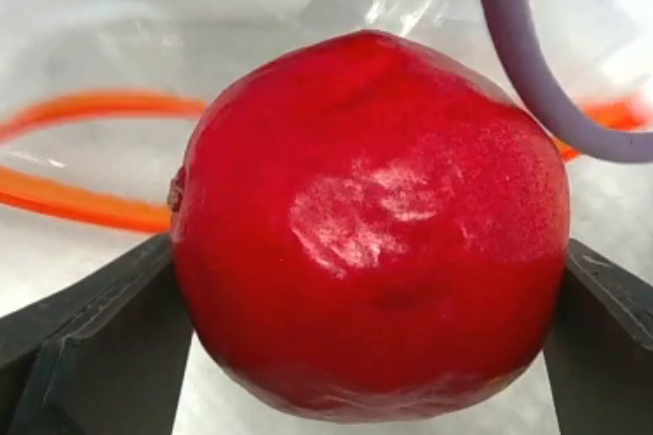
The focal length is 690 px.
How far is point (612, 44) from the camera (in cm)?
30.0
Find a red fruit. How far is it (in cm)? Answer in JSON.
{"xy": [370, 227], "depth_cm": 10.1}
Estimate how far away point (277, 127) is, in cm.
10.9
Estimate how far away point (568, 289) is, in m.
0.12
